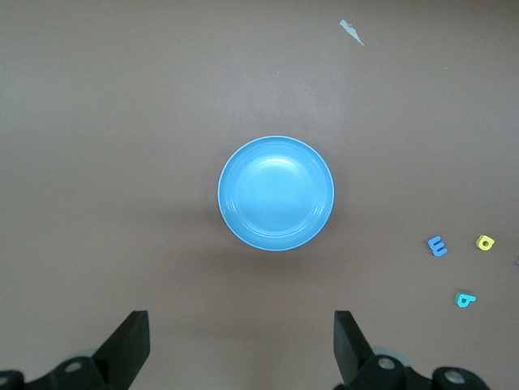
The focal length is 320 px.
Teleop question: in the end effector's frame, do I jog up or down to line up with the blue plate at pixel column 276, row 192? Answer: up
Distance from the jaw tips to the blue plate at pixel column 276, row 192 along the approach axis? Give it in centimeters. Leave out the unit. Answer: 39.3
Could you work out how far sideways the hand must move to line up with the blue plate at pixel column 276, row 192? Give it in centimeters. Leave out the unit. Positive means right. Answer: 3.4
